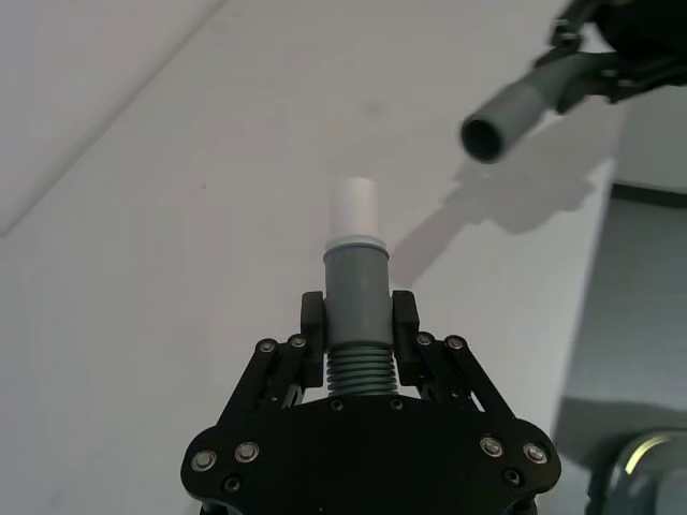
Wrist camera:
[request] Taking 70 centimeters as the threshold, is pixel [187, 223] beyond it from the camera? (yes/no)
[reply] no
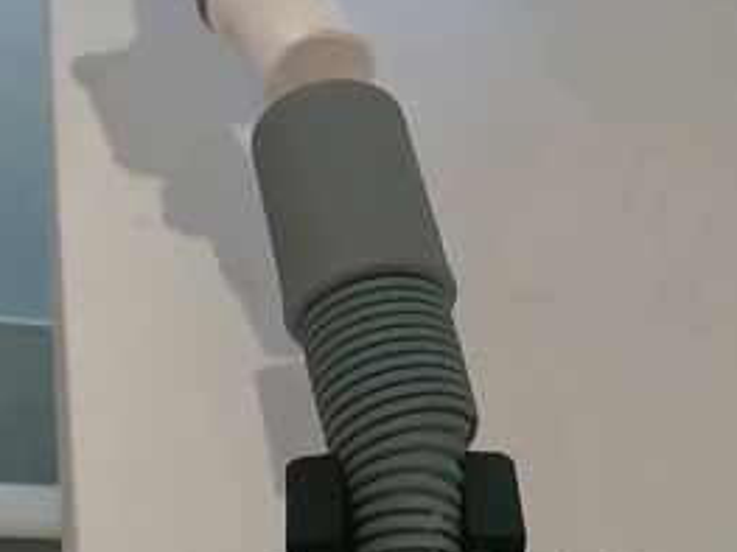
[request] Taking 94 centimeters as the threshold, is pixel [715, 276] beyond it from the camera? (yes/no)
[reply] no
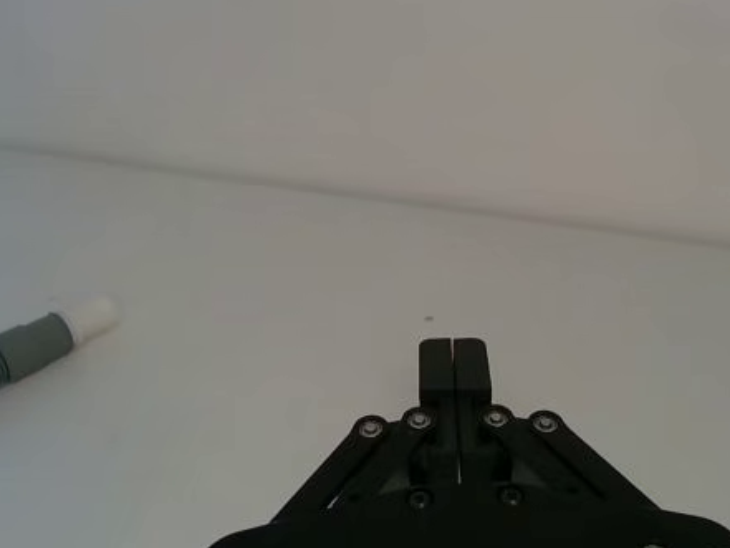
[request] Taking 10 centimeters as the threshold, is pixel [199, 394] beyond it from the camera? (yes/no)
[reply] yes
